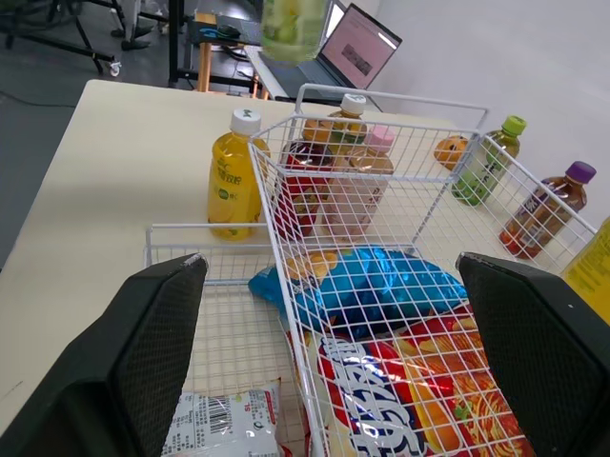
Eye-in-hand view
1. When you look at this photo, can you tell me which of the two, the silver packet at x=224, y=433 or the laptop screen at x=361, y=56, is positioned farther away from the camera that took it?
The laptop screen
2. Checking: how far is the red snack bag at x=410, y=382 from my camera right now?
Roughly 25.8 centimeters
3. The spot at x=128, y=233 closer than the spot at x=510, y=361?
No
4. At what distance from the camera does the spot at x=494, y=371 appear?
Roughly 8.6 centimeters
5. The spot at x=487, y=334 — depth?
Roughly 8.9 centimeters
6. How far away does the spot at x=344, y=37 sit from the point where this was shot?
Roughly 122.9 centimeters
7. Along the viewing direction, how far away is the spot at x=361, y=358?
Roughly 26.9 centimeters
